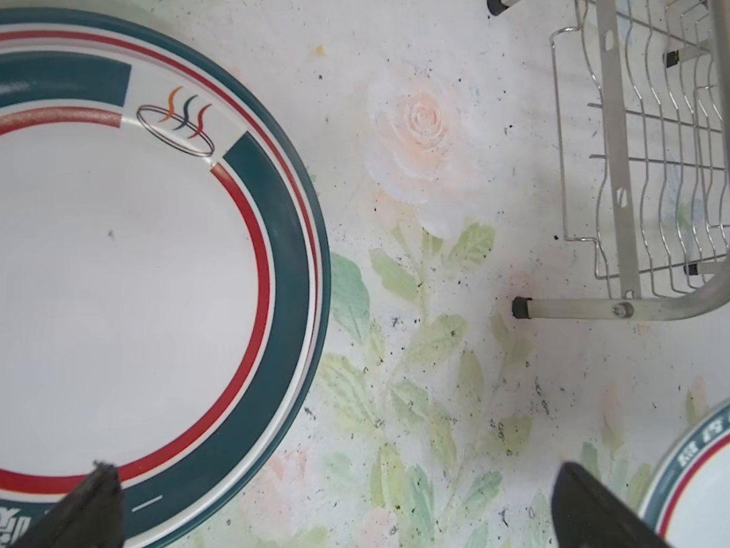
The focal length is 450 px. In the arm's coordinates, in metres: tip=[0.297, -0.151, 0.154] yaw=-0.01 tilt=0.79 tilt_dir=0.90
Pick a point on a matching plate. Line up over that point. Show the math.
Matching plate: at (47, 281)
Spot straight below the gripper: (183, 394)
Offset right in the picture ~ -0.054 m
Offset up in the picture ~ 0.045 m
Picture right, in the arm's axes = (cos(yaw), sin(yaw)) = (cos(-0.01), sin(-0.01)) = (1.000, -0.010)
Picture up, in the arm's axes = (-sin(yaw), cos(yaw)) = (0.010, 1.000)
Move = offset right * picture right + offset up * picture up = -0.054 * (1.000, -0.010) + 0.045 * (0.010, 1.000) = (-0.054, 0.046) m
Goal = tip + move = (0.297, -0.151) + (-0.054, 0.046) = (0.243, -0.105) m
Length of the move = sqrt((-0.054)**2 + 0.046**2) = 0.071 m
Lined up before the move (within 0.02 m)? 0.071 >= 0.02, so no
